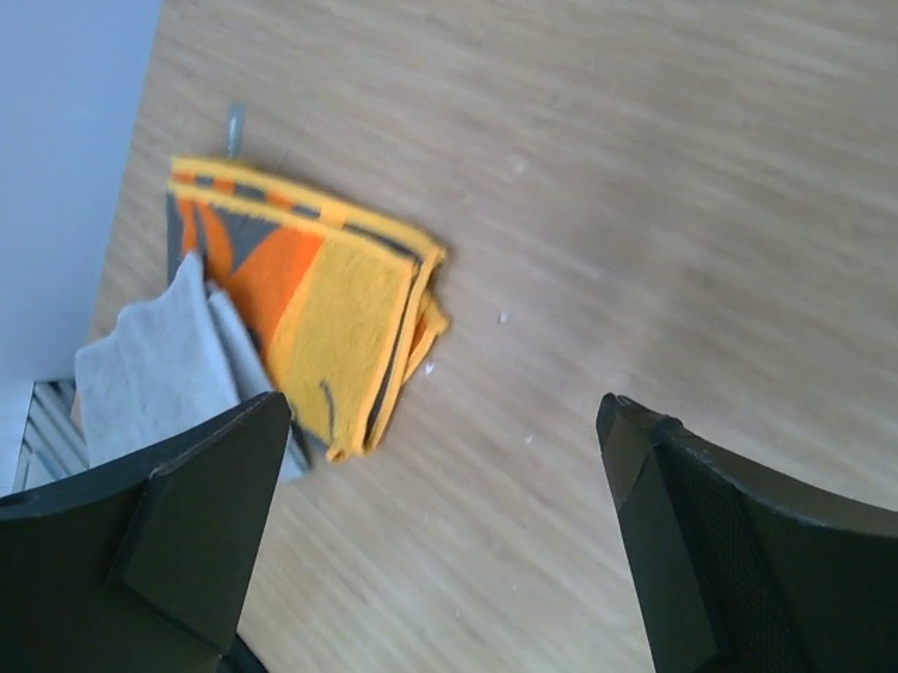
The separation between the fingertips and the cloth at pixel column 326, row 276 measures 7.2 in.
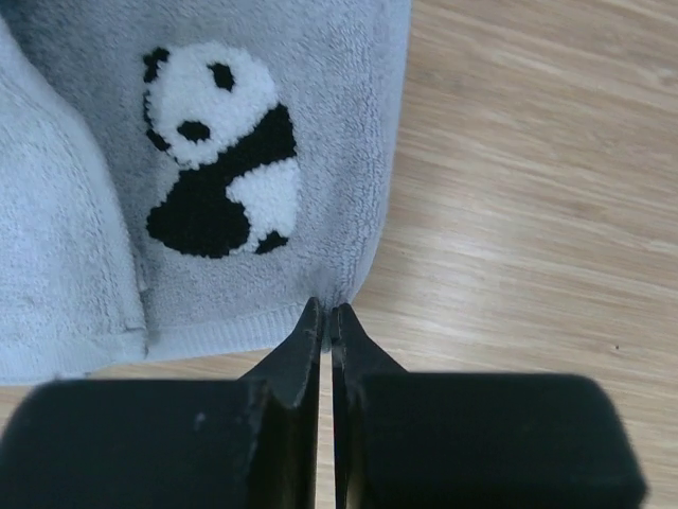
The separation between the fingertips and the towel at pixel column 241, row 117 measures 2.8 in.
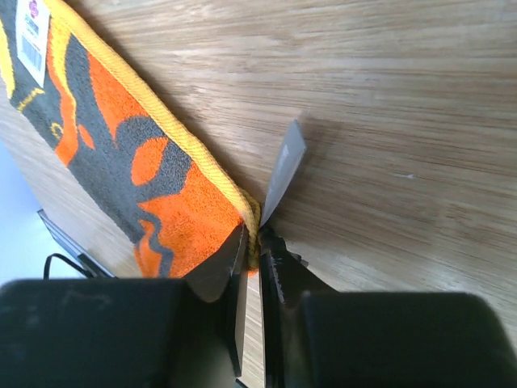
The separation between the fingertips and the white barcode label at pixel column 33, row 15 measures 7.1 in.
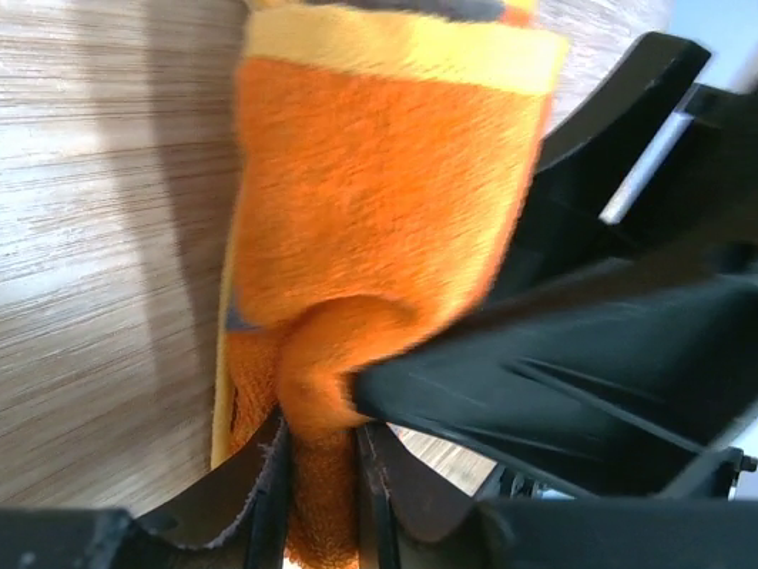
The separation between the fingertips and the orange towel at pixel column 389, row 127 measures 3.0 in.
